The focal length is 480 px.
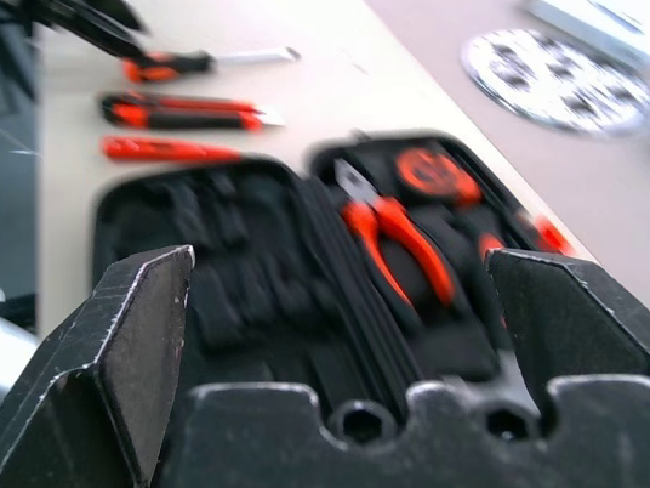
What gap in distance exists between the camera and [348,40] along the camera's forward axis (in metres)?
0.545

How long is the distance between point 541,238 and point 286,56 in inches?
12.68

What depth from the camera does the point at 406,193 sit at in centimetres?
35.4

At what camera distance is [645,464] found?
4.4 centimetres

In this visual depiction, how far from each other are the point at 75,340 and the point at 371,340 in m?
0.216

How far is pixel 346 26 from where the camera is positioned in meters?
0.567

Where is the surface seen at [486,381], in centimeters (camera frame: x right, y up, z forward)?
(8.8, -7.5, 26.3)

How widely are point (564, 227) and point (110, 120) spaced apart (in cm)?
37.7

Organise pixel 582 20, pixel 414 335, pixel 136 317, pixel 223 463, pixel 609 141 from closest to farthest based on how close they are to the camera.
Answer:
pixel 223 463 < pixel 136 317 < pixel 414 335 < pixel 609 141 < pixel 582 20

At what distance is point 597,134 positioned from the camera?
46.3 cm

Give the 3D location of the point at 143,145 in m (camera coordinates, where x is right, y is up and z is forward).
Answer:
(-0.144, 0.079, 0.379)

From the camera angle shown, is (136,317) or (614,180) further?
(614,180)

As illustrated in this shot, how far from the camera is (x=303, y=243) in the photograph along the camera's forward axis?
31.4cm

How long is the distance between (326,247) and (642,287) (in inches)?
8.73

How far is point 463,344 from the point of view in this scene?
0.275 metres

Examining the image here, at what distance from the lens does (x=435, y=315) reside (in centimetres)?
28.8

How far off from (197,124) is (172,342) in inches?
13.88

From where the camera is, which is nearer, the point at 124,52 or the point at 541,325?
the point at 541,325

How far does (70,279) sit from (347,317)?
0.178 m

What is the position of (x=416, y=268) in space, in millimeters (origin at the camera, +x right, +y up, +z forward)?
(59, -16, 312)

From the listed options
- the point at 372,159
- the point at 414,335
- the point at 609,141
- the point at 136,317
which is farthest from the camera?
the point at 609,141

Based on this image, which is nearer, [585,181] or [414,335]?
[414,335]

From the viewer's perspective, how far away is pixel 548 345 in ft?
0.263
